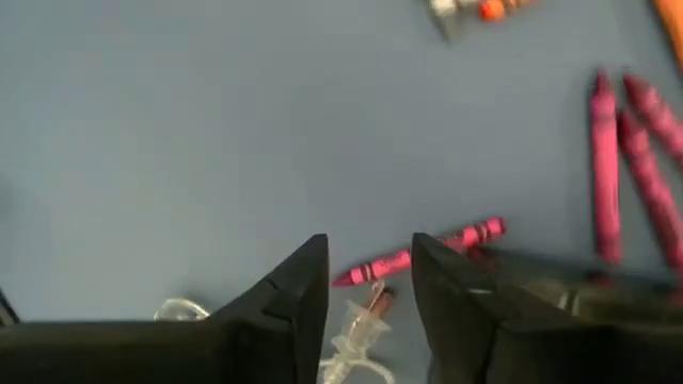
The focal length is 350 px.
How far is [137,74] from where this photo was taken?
0.168m

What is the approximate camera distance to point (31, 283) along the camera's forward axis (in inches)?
8.38

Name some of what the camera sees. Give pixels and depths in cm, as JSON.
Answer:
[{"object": "pink crayon", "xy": [392, 264], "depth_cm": 18.4}]

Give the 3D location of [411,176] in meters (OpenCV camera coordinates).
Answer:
(0.035, -0.007, 0.171)

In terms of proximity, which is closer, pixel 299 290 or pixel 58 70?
pixel 299 290

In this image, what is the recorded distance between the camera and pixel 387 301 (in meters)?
0.189

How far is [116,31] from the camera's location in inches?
6.39

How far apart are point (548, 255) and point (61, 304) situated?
0.942 feet

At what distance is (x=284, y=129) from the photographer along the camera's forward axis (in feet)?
0.556

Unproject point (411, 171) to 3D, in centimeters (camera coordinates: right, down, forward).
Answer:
(3.5, -1.0, 17.0)

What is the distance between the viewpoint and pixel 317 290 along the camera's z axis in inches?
3.10

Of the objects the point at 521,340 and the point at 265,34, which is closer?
the point at 521,340

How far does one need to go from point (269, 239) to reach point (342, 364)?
0.074m

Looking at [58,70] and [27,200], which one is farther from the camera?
[27,200]

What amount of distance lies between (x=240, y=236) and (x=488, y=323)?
150 mm

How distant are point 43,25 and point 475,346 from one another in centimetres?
22.3

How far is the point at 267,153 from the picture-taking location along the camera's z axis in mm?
174

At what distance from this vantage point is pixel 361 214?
179mm
